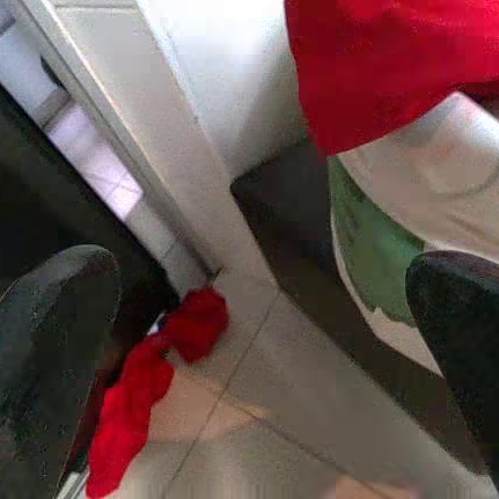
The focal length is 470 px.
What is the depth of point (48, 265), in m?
0.081
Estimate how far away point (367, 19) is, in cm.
18.1
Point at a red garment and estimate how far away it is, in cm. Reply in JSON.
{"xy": [192, 330], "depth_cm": 84.4}
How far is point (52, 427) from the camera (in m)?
0.071
